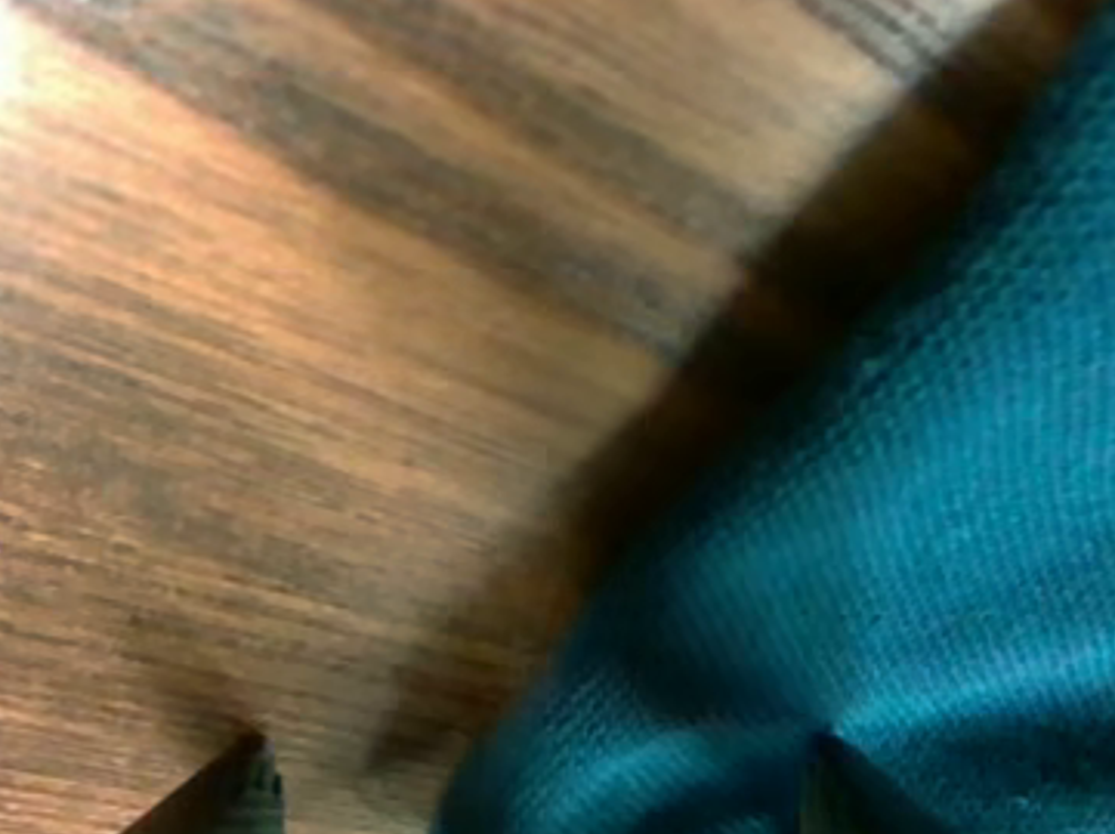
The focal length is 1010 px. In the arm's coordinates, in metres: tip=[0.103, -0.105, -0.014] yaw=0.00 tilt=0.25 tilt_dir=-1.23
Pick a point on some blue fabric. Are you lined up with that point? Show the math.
Blue fabric: pixel (1113, 551)
Going straight down, the gripper lands at: (539, 785)
Offset right in the picture ≈ 0.047 m
Offset up in the picture ≈ 0.027 m
Picture right, in the arm's axes = (cos(yaw), sin(yaw)) = (cos(0.00), sin(0.00)) = (1.000, 0.000)
Picture up, in the arm's axes = (-sin(yaw), cos(yaw)) = (0.000, 1.000)
Move = offset right × picture right + offset up × picture up = 0.047 × (1.000, 0.000) + 0.027 × (0.000, 1.000) = (0.047, 0.027) m
New position = tip + move = (0.103, -0.105) + (0.047, 0.027) = (0.150, -0.078) m
Distance to move = √(0.047² + 0.027²) = 0.054 m
Lined up (within 0.02 m)? 0.054 ≥ 0.02, so no
